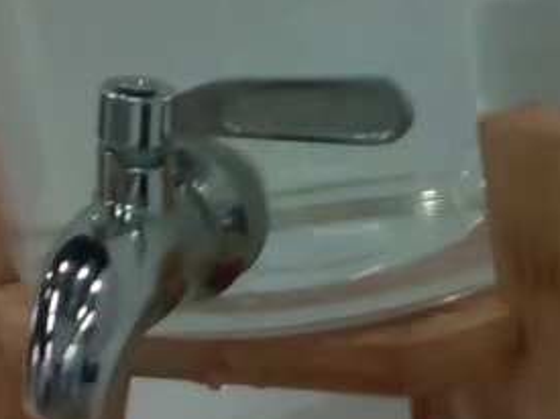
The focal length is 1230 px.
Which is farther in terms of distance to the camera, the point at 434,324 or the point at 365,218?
the point at 365,218

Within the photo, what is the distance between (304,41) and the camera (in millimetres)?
243

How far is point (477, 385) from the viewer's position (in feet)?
0.905

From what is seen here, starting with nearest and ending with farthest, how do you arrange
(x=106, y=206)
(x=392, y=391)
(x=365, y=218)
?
(x=106, y=206) → (x=392, y=391) → (x=365, y=218)

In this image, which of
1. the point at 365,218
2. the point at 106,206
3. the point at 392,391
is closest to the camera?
the point at 106,206

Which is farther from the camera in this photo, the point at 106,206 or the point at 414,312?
the point at 414,312

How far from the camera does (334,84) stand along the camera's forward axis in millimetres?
207

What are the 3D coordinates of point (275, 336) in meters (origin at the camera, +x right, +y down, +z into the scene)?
(-0.001, 0.027, 0.261)

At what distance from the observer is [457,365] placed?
0.251 m

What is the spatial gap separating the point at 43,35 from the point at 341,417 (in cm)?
23.5

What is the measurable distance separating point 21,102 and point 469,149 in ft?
0.324

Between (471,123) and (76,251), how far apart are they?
0.291ft

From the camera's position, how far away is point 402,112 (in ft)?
0.658

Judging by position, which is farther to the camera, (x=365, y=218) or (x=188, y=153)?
(x=365, y=218)

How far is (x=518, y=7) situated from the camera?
257 mm

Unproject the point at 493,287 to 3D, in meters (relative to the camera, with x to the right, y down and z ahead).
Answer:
(0.046, 0.017, 0.263)

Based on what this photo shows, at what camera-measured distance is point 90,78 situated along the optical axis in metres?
0.254

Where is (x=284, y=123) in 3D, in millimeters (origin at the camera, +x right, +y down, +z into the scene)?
(1, -15, 211)

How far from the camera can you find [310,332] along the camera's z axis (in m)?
0.260

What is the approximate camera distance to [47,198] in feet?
0.926

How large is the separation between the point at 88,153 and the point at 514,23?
93 millimetres

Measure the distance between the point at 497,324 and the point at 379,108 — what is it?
0.071 metres
